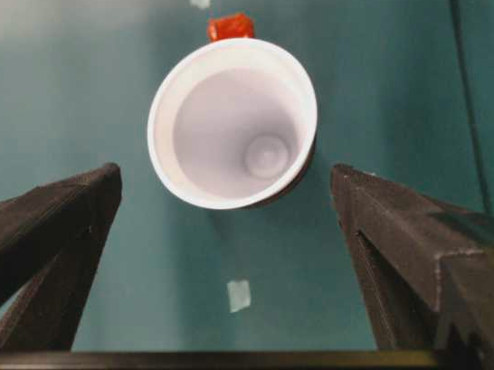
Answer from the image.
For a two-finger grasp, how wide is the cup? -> About 7.5 centimetres.
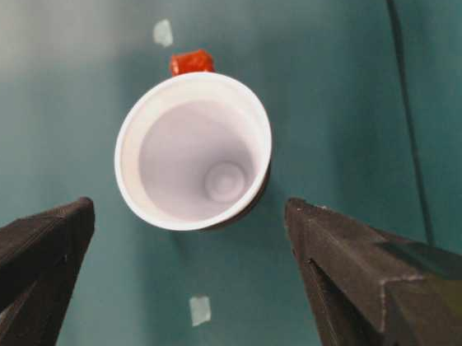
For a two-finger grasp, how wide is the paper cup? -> About 7.5 centimetres.
